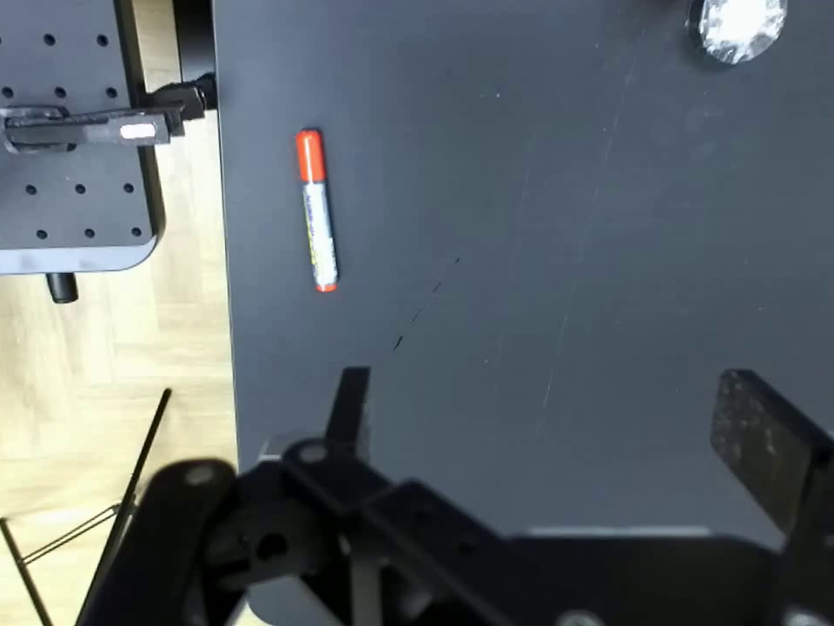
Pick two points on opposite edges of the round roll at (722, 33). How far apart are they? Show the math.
Real size ≈ 6.9 cm
Edges: (690, 33), (780, 33)
Size in pixels = 780 - 690 = 90 px
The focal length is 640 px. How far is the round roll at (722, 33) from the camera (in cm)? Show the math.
Distance = focal length · real size / size in pixels = 640 · 6.9 / 90 = 49.1 cm
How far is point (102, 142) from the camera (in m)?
0.383
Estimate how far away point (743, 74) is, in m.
0.531
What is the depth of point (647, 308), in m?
0.613
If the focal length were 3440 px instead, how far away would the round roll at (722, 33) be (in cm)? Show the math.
Distance = focal length · real size / size in pixels = 3440 · 6.9 / 90 = 263.7 cm
